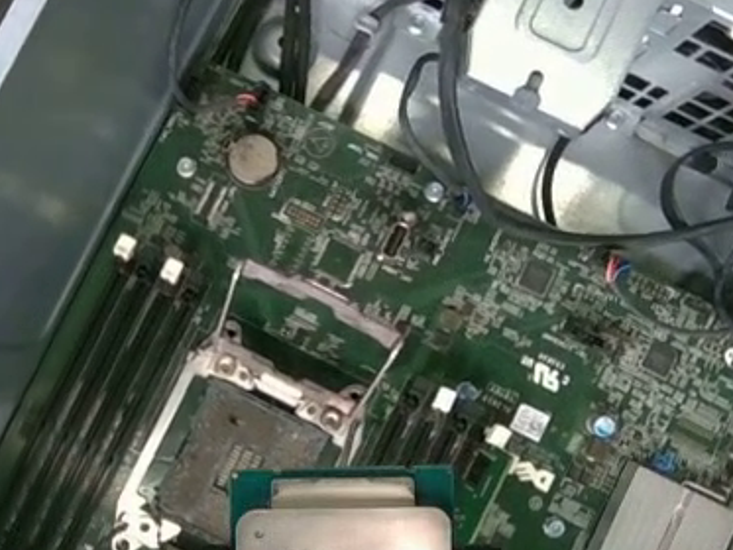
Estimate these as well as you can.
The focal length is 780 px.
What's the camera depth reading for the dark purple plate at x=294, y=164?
I can't spot any dark purple plate.
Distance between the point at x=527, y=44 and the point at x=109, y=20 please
4.9 inches
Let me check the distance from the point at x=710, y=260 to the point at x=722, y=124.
2.1 inches
